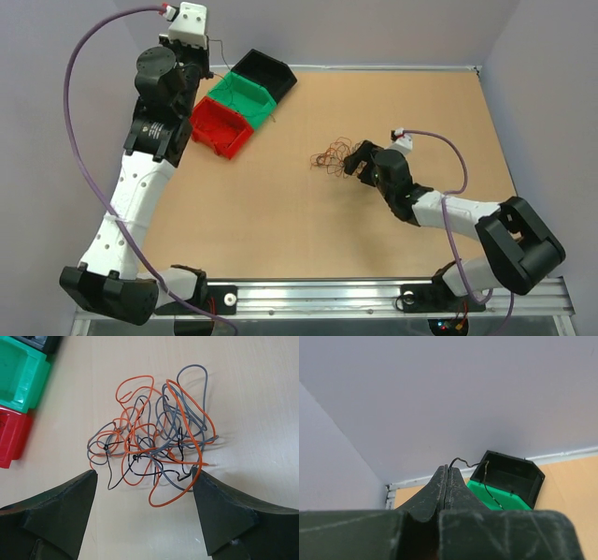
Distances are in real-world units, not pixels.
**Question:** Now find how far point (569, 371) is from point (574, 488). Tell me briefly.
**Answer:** Roughly 32.0 centimeters in a straight line.

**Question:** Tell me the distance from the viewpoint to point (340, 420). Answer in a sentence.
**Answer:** That's 57.2 centimeters.

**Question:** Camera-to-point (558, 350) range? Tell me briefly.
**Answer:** Close to 45.5 centimeters.

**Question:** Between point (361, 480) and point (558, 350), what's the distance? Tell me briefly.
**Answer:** About 61.2 centimeters.

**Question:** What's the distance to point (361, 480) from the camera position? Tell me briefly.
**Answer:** Estimated at 64.3 centimeters.

